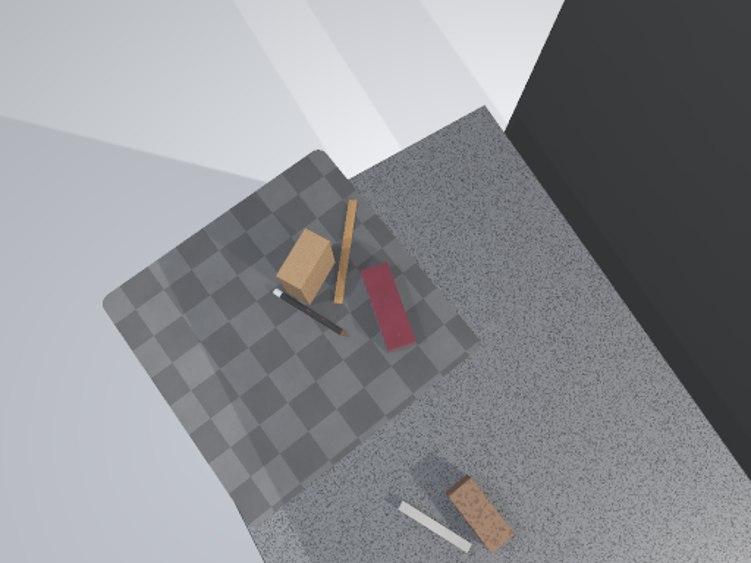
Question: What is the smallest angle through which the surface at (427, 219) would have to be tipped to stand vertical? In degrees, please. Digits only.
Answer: 90

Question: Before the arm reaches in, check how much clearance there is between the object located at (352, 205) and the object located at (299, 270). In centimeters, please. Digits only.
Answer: 0.7

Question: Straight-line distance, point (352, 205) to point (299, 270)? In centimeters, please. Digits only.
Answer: 17.9

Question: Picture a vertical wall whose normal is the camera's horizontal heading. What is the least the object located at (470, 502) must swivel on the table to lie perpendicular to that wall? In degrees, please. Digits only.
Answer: 38

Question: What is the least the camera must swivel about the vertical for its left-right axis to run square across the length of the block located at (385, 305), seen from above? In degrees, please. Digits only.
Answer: 19

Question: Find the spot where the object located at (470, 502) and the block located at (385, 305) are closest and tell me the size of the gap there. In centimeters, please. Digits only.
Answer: 19.5

